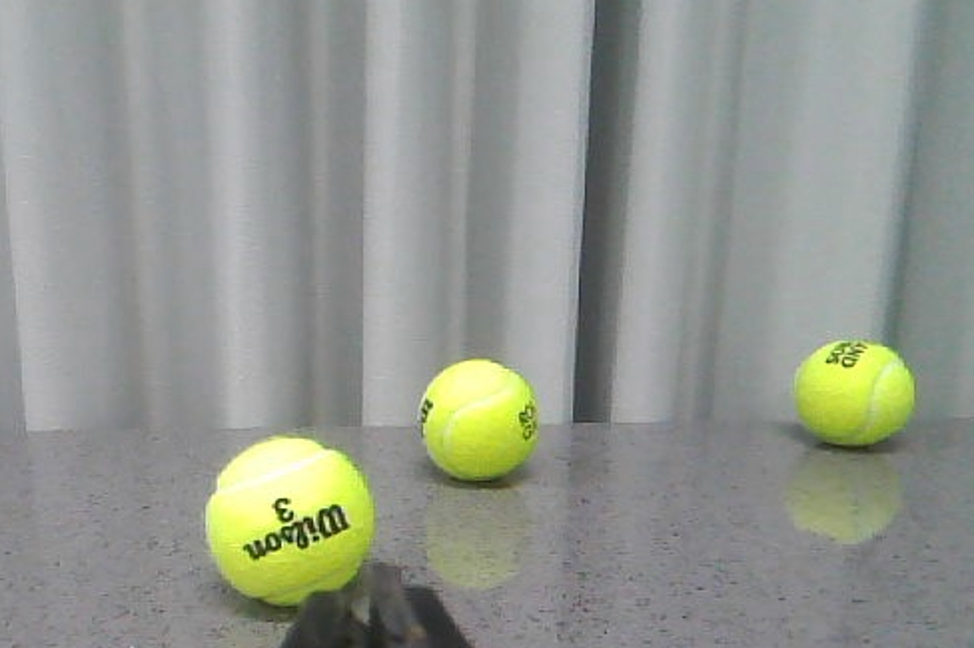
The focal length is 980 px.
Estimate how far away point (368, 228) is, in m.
0.66
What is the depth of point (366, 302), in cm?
66.9
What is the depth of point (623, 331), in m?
0.67
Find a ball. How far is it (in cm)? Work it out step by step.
Location: (290, 515)
Edge pixels: (259, 599), (319, 445)
Size in the image = √((319 − 259)² + (599 − 445)²) = 165 px
Actual size ≈ 6.5 cm
Distance = focal length × actual size ÷ size in the image = 980 × 6.5 ÷ 165 = 38.6 cm
